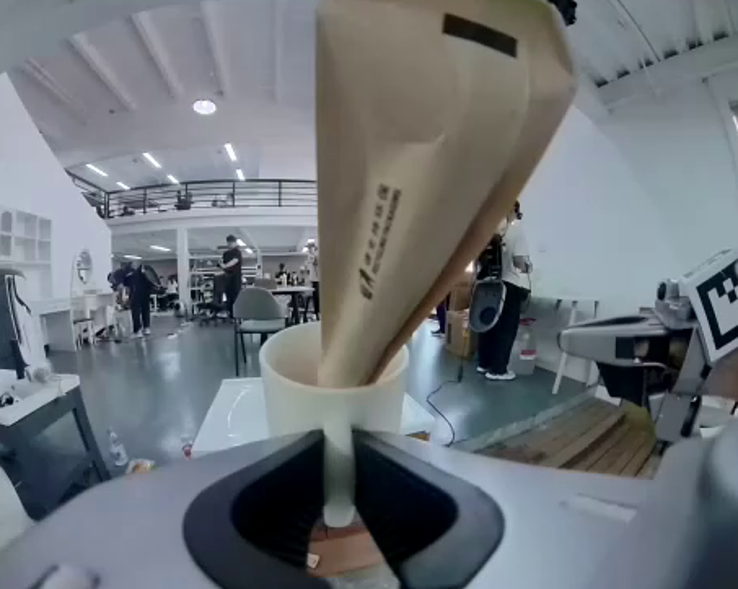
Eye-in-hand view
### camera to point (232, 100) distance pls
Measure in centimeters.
It's about 534.4 cm away.

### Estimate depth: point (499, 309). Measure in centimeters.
The camera is 199.1 cm from point (499, 309).

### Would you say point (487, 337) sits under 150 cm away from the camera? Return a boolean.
false

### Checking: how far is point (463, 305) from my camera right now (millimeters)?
It's roughly 3110 mm from the lens.

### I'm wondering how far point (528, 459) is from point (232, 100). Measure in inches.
That's roughly 356.1 in.

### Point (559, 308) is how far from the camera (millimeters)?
2123 mm or so.

